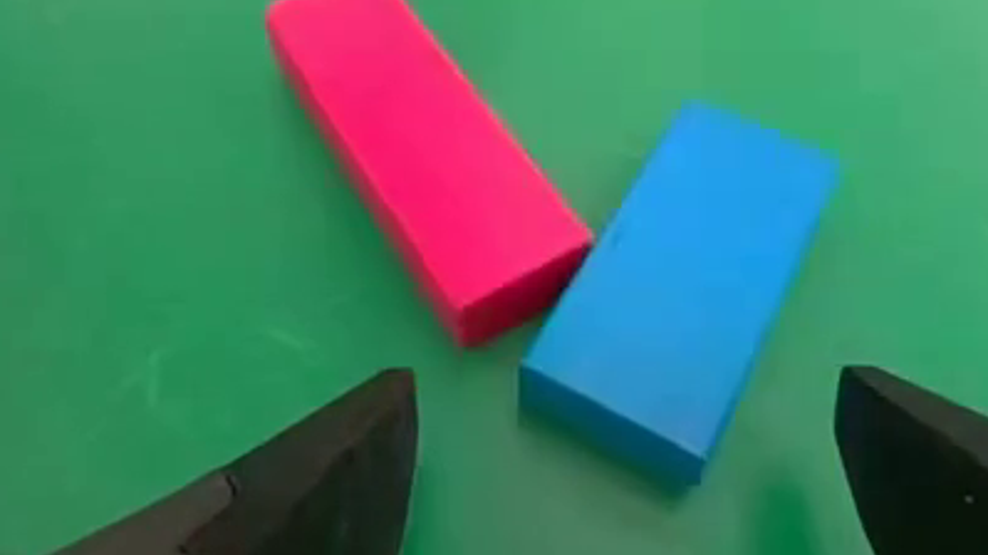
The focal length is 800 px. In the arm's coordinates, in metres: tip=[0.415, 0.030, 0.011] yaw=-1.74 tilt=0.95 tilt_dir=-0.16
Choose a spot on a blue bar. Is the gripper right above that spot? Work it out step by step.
Blue bar: at (684, 288)
Where the gripper would land: (623, 406)
Offset right in the image ≈ 0.010 m
Offset up in the image ≈ 0.019 m
Image right, in the arm's axes = (cos(yaw), sin(yaw)) = (cos(-1.74), sin(-1.74)) = (-0.168, -0.986)
Image up, in the arm's axes = (-sin(yaw), cos(yaw)) = (0.986, -0.168)
Move = offset right × image right + offset up × image up = 0.010 × (-0.168, -0.986) + 0.019 × (0.986, -0.168) = (0.017, -0.013) m
New position = tip + move = (0.415, 0.030) + (0.017, -0.013) = (0.432, 0.017) m
Length of the move = √(0.017² + (-0.013)²) = 0.021 m
Lined up (within 0.02 m)? 0.021 ≥ 0.02, so no
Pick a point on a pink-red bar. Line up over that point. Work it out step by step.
Pink-red bar: at (424, 147)
Where the gripper would land: (623, 406)
Offset right in the image ≈ -0.031 m
Offset up in the image ≈ 0.046 m
Image right, in the arm's axes = (cos(yaw), sin(yaw)) = (cos(-1.74), sin(-1.74)) = (-0.168, -0.986)
Image up, in the arm's axes = (-sin(yaw), cos(yaw)) = (0.986, -0.168)
Move = offset right × image right + offset up × image up = -0.031 × (-0.168, -0.986) + 0.046 × (0.986, -0.168) = (0.051, 0.023) m
New position = tip + move = (0.415, 0.030) + (0.051, 0.023) = (0.466, 0.053) m
Length of the move = √(0.051² + 0.023²) = 0.056 m
Lined up already (within 0.02 m)? 0.056 ≥ 0.02, so no
